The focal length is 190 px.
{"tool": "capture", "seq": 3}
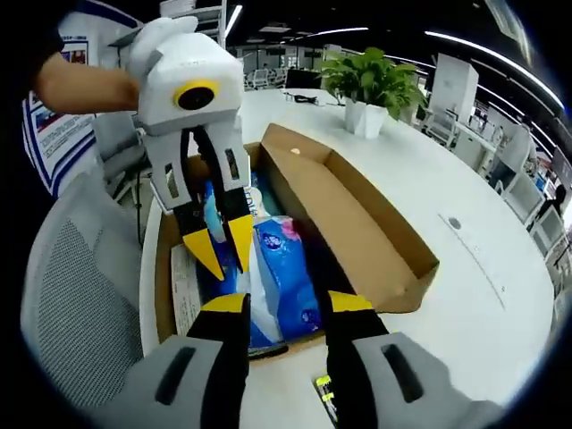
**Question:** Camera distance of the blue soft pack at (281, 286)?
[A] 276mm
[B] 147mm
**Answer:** B

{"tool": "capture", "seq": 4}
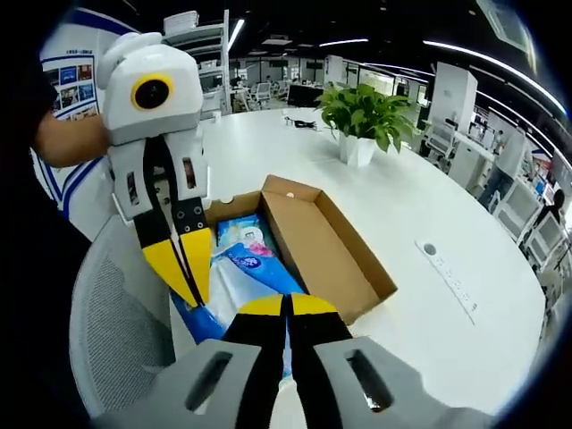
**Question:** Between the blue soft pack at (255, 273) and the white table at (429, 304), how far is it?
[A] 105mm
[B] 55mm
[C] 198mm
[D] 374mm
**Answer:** D

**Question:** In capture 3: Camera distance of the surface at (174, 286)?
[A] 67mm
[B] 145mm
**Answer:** B

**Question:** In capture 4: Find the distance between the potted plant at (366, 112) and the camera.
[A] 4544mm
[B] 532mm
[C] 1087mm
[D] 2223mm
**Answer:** B

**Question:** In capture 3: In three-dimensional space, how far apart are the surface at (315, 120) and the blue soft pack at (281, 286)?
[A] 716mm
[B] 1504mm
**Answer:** A

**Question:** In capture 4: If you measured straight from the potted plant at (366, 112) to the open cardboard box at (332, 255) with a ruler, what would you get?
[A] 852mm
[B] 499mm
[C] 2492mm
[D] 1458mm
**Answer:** B

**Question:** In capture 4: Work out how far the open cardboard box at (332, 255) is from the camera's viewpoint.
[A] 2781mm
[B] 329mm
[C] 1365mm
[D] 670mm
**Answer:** B

